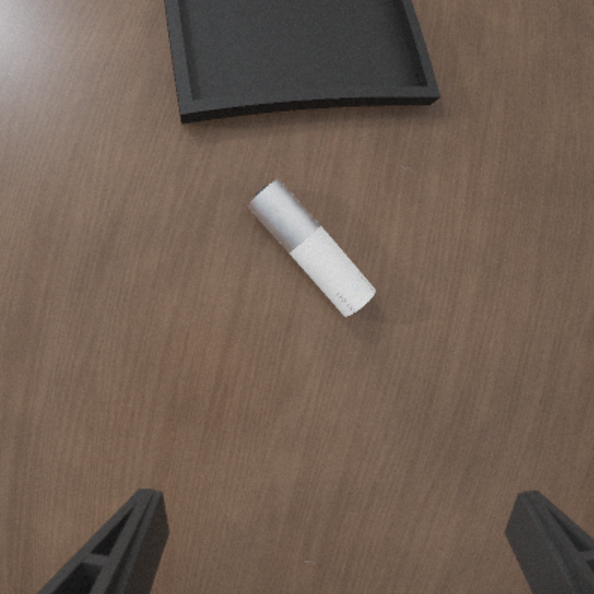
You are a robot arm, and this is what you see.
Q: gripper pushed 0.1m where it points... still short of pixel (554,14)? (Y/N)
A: Y
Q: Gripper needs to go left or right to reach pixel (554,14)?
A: right
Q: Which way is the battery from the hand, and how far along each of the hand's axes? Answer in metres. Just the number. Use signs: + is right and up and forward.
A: (-0.004, +0.031, +0.125)
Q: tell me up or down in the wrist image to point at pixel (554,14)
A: up
